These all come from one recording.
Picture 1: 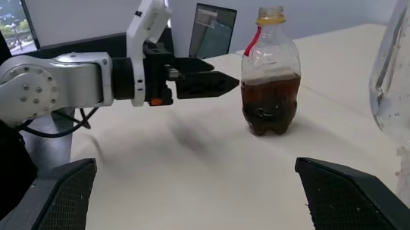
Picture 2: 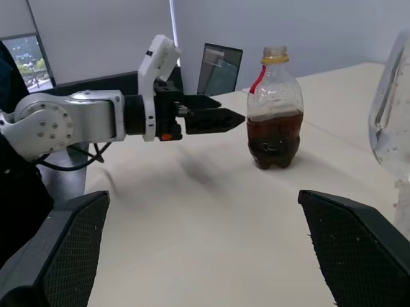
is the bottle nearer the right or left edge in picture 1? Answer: right
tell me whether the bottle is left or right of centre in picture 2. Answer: right
